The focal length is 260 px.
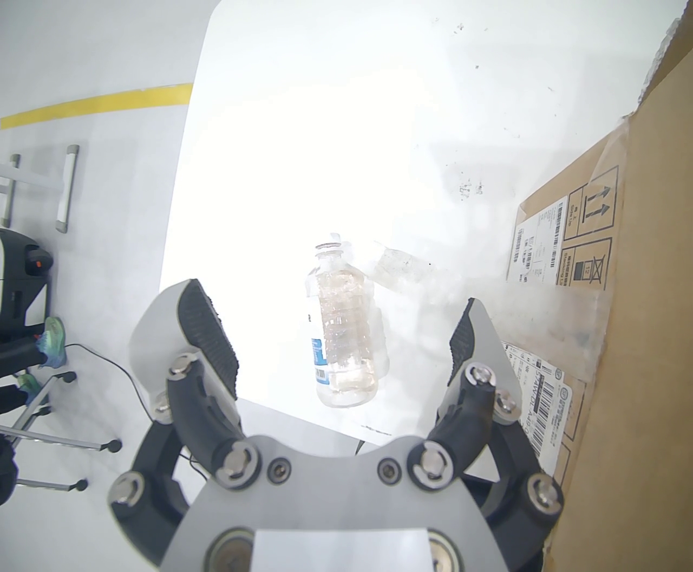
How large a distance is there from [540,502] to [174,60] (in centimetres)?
174.1

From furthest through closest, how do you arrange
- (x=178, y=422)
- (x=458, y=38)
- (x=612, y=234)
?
(x=458, y=38)
(x=612, y=234)
(x=178, y=422)

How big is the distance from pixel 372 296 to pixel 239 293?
18.5 cm

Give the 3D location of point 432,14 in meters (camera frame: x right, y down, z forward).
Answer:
(0.113, -0.327, 0.283)

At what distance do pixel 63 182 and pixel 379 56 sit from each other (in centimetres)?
185.1

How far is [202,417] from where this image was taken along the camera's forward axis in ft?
0.233

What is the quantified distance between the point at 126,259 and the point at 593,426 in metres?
1.559

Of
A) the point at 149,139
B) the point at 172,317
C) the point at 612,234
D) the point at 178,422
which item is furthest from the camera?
the point at 149,139

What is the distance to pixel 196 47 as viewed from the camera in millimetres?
1089

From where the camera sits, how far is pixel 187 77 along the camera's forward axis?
1.101 meters

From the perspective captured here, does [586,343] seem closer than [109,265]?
Yes

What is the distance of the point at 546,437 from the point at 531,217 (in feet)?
0.588

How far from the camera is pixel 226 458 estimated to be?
6.0cm

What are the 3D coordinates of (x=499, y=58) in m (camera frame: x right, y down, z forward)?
(0.181, -0.256, 0.266)

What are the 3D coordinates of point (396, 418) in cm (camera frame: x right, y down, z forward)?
(7.0, 15.4, 30.4)

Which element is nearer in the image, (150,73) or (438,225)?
(438,225)

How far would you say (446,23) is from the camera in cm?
28.0

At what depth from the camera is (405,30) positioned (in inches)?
11.52

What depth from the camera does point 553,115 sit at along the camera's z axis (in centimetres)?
25.4

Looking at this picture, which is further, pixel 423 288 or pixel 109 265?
pixel 109 265

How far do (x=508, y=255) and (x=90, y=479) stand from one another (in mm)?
2094

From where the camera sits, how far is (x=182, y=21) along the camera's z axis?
3.637 ft

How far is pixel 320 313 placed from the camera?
262 mm
